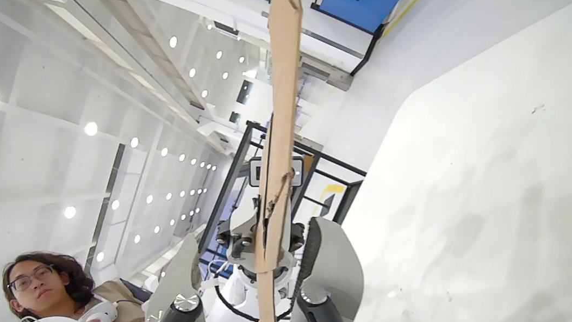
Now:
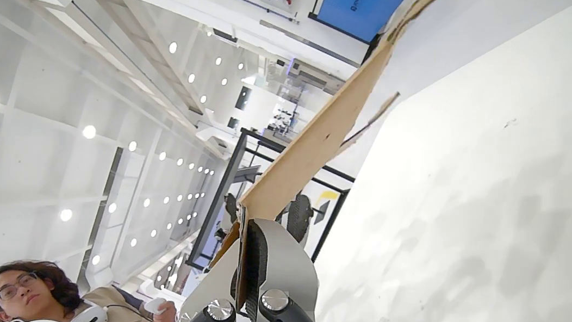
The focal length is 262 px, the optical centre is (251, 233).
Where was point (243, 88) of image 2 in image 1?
[245, 82]
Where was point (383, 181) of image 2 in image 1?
[397, 173]
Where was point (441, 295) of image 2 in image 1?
[467, 288]
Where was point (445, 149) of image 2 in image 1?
[465, 139]
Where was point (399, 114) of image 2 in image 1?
[413, 104]
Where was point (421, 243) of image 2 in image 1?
[442, 235]
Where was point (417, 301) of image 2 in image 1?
[440, 294]
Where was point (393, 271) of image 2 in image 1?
[413, 264]
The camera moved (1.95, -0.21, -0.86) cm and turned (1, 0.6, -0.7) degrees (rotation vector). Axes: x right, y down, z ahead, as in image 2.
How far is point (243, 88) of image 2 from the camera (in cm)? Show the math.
In image 1: (245, 82)
Lens distortion: small
Corrected for the turn = (245, 82) rotated by (-1, -0.6, 0.7) degrees = (244, 88)
Shift in x = 244 − 243 = 1 px, too small to triangulate
Estimated depth ≈ 536.5 cm
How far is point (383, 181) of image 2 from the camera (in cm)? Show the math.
In image 1: (397, 173)
Lens distortion: too large to triangulate
Estimated depth ≈ 51.0 cm
